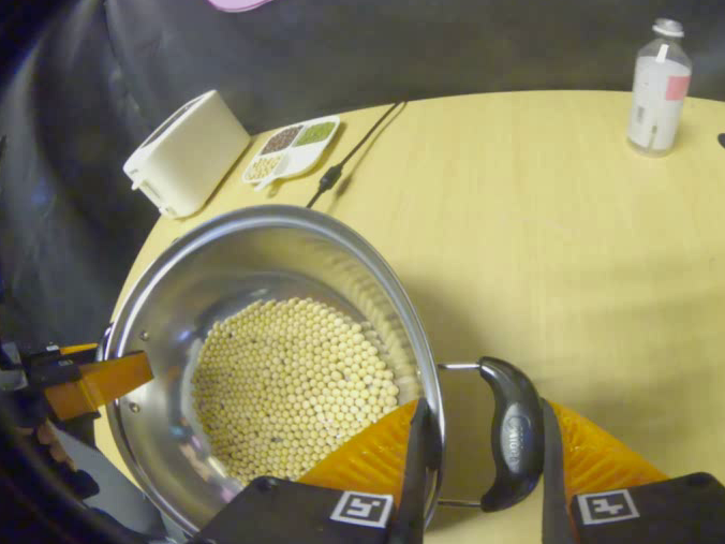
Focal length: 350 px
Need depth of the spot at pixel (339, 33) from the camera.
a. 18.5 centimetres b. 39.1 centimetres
b
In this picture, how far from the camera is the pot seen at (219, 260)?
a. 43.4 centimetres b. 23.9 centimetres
b
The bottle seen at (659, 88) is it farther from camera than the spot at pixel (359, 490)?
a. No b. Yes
b
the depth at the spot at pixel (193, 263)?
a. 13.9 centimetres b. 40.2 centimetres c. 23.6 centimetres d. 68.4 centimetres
c
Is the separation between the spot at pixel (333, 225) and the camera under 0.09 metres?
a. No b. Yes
a
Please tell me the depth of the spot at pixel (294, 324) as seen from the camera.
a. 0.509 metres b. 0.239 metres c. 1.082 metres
b
